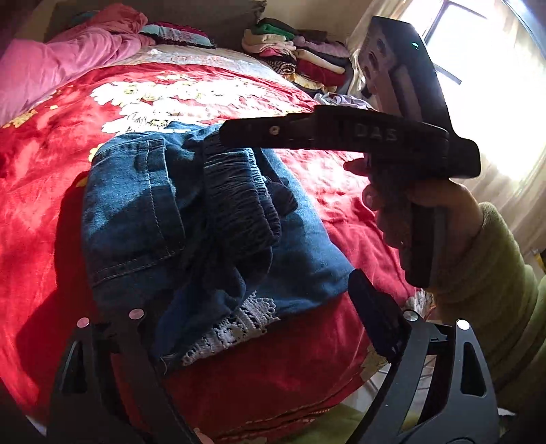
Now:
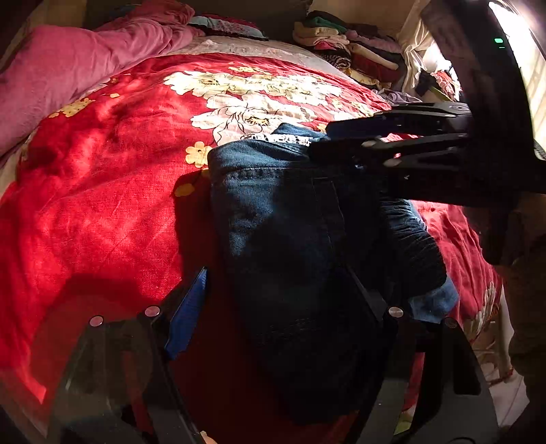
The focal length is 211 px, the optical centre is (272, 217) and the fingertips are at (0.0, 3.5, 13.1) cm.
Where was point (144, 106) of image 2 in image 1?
[70, 116]
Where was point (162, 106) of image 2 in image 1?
[83, 116]
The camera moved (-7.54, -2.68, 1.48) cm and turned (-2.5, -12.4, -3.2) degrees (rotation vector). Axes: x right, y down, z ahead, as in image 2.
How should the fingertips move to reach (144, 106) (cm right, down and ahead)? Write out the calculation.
Match in image 1: (70, 116)
Lens distortion: too large to triangulate
Estimated depth ≈ 19.3 cm
Right of the camera ≈ -15.5 cm
Down from the camera ≈ -13.5 cm
From the fingertips = (right, down, depth) - fingertips = (-15.5, -13.5, 19.3) - (0.0, 3.5, 13.1) = (-15.5, -17.0, 6.2) cm
Is that point where the fingertips would close? no
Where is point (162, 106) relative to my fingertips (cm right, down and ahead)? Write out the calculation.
Match in image 1: (83, 116)
Lens distortion: too large to triangulate
Estimated depth ≈ 20.1 cm
Right of the camera ≈ -13.2 cm
Down from the camera ≈ -13.3 cm
From the fingertips = (right, down, depth) - fingertips = (-13.2, -13.3, 20.1) - (0.0, 3.5, 13.1) = (-13.2, -16.8, 7.0) cm
Is that point where the fingertips would close? no
